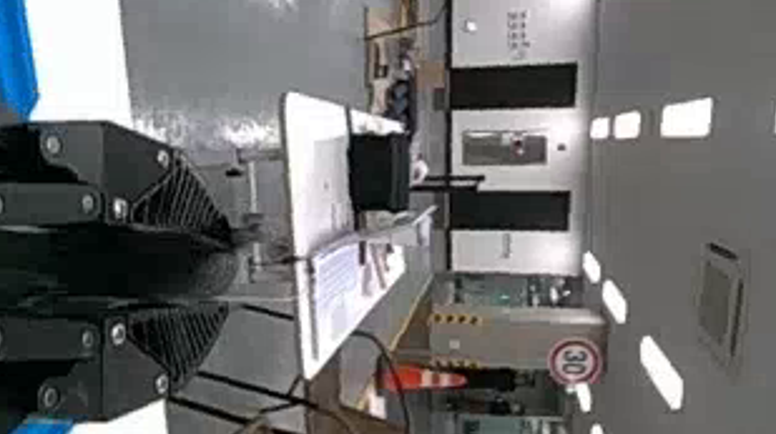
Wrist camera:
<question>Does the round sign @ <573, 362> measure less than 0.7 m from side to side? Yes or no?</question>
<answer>yes</answer>
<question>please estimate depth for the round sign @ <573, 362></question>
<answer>510.6 cm</answer>
